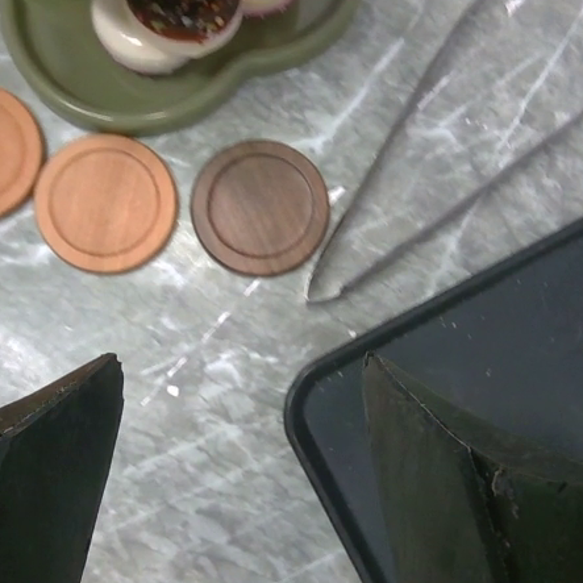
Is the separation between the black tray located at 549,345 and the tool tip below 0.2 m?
Nope
